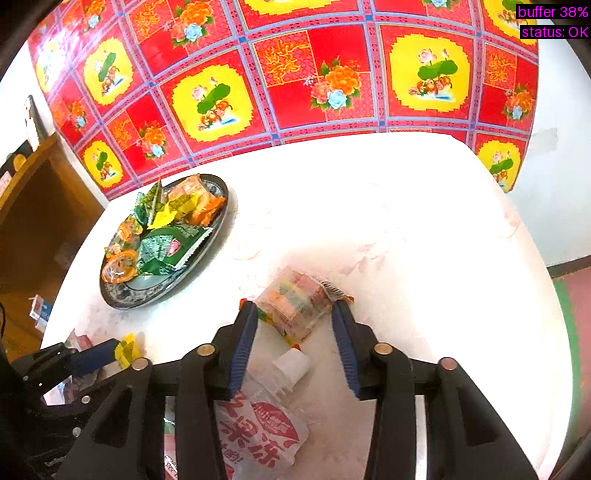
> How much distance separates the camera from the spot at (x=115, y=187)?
364 millimetres.
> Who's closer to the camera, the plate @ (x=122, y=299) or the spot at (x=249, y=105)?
The plate @ (x=122, y=299).
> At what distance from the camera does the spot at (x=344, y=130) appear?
270 millimetres.
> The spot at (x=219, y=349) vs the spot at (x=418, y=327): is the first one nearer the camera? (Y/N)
Y.
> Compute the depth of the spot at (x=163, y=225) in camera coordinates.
154 millimetres.
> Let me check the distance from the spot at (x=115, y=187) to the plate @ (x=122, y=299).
356 millimetres.
